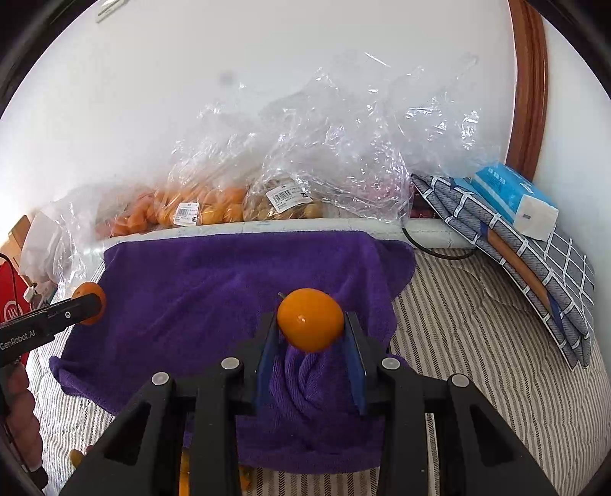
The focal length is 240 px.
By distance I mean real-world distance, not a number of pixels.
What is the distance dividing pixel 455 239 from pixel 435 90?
16.8 cm

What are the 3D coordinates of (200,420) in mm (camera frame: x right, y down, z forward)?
(-30, 44, 48)

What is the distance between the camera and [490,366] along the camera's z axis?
148 mm

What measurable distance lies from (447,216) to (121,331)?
39.7cm

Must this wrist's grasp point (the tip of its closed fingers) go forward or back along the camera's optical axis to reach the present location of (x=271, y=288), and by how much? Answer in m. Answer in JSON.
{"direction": "forward", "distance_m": 0.094}

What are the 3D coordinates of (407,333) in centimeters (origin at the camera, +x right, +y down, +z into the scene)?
(8.6, 6.5, 18.8)

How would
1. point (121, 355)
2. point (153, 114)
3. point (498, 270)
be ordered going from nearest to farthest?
point (121, 355)
point (498, 270)
point (153, 114)

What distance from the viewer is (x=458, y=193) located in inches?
8.47

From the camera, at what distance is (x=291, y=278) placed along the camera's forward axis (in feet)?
0.757

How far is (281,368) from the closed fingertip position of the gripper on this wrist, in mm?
62

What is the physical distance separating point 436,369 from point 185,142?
44.9 cm

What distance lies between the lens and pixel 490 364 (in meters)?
0.149

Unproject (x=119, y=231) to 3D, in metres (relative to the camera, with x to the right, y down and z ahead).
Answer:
(-0.317, -0.047, 0.295)

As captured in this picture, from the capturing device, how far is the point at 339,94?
0.742 feet

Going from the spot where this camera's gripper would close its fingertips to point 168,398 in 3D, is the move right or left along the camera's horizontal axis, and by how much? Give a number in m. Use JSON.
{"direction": "left", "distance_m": 0.046}

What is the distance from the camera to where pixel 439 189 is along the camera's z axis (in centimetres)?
23.4

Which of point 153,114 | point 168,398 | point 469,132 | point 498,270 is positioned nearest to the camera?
point 168,398

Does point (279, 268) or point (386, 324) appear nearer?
point (386, 324)

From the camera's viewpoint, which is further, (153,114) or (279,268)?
(153,114)

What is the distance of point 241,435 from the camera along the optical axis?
128 mm

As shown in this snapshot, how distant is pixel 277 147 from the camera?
302 mm

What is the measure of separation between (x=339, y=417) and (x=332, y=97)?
32.4 cm

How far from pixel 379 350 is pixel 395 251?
157 millimetres

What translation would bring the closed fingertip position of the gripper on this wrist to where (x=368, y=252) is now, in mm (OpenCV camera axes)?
(54, -44, 86)

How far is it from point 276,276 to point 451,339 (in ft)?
0.593

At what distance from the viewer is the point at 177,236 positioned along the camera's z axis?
0.257 meters

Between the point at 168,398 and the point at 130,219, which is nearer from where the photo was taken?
the point at 168,398
